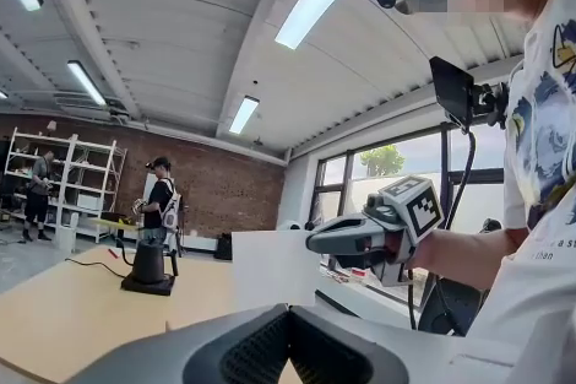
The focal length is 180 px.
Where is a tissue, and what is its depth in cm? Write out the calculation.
Position in the image: (273, 268)
Endpoints: (233, 271), (319, 265)
Size in the image = sqrt((319 - 233)^2 + (271 - 265)^2) = 86 px
True size: about 12.1 cm
Distance = focal length * true size / size in the image = 180 * 12.1 / 86 = 25.3 cm
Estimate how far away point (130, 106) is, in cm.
264.3
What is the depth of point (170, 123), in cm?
352.6
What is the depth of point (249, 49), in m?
1.429
